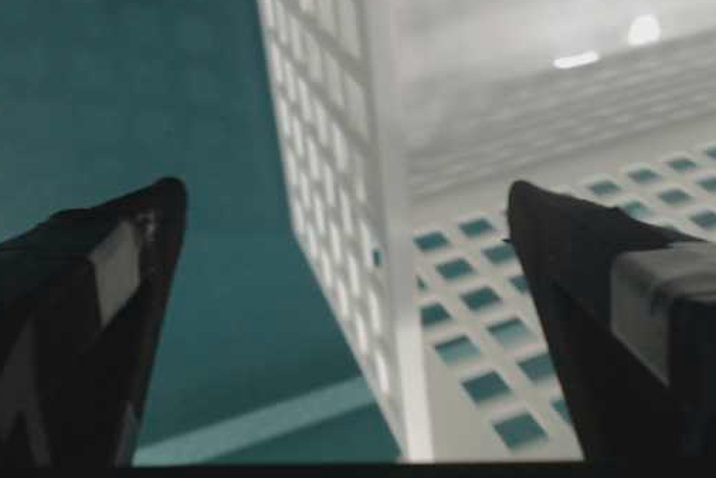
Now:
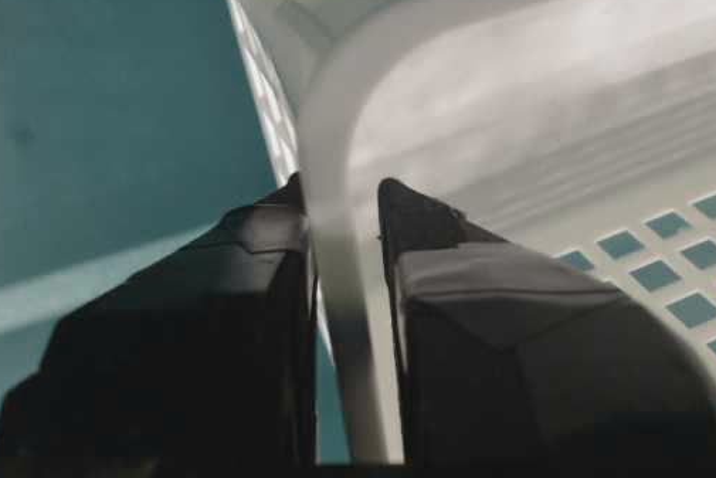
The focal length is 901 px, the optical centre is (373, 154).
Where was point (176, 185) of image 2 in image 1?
[252, 369]
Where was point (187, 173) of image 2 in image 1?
[262, 361]
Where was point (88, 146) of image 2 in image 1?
[192, 340]
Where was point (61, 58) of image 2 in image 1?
[182, 276]
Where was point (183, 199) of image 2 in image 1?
[256, 380]
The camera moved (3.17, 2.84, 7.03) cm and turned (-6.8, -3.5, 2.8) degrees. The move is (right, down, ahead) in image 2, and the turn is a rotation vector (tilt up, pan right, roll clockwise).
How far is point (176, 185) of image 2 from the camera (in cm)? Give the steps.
In image 1: (252, 369)
Lens distortion: small
Without the rotation = (252, 369) rotated by (6.8, 3.5, -2.8) degrees = (317, 262)
Parallax in x = 317 - 176 = 141 px
Pixels from centre = 317 - 373 = -56 px
Depth = (focal length * move right - pixels from centre * move ahead) / parallax = (901 * 3.17 - (-56) * 7.03) / 141 = (2856.17 - (-393.68)) / 141 = 3249.85 / 141 = 23.0 cm
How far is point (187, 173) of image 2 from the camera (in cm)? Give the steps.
In image 1: (262, 361)
Lens distortion: small
Without the rotation = (262, 361) rotated by (6.8, 3.5, -2.8) degrees = (327, 254)
Parallax in x = 327 - 187 = 140 px
Pixels from centre = 327 - 373 = -46 px
Depth = (focal length * move right - pixels from centre * move ahead) / parallax = (901 * 3.17 - (-46) * 7.03) / 140 = (2856.17 - (-323.38)) / 140 = 3179.55 / 140 = 22.7 cm
